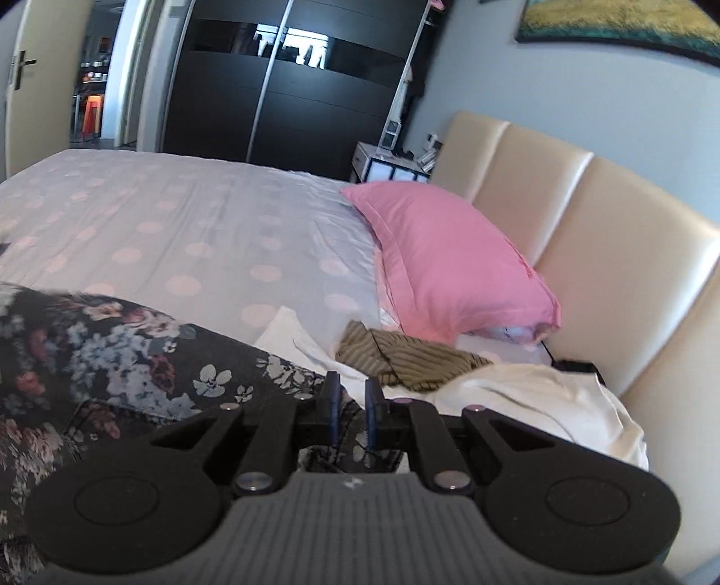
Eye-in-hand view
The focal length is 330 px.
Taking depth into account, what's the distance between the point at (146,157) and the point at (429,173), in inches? 55.1in
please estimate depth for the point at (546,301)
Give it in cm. 76.4cm
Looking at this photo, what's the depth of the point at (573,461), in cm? 5.5cm
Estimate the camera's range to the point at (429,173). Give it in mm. 1676mm
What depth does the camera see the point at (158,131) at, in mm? 1927mm
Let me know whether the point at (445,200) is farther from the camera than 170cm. no
